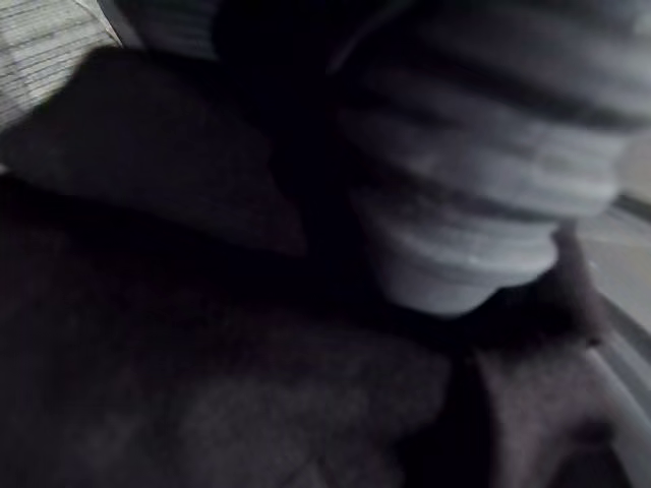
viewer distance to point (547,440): 86 mm
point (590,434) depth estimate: 87 mm
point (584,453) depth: 83 mm
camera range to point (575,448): 81 mm
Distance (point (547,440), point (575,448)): 7 mm
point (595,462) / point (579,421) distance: 11 mm
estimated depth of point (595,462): 81 mm
